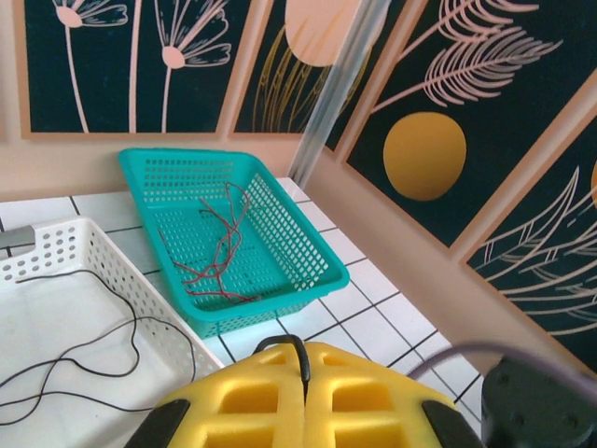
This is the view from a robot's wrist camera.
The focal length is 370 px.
Figure out whether the spot at x=374, y=67 or the spot at x=270, y=35 is nearer the camera.
Answer: the spot at x=270, y=35
how far is it the spot at x=537, y=77 to the spot at x=270, y=35
In mm, please. No need to be exact.
Answer: 452 mm
How far away does the spot at x=142, y=241 sit from the point where this was shot? In mm, please. No need to be exact.
Answer: 594 mm
From where the camera stands, is the spot at x=146, y=63 or the spot at x=76, y=238 closer?
Answer: the spot at x=76, y=238
Find the distance between the spot at x=537, y=77 and the camera. In mm, please. No need to be exact.
Answer: 580 mm
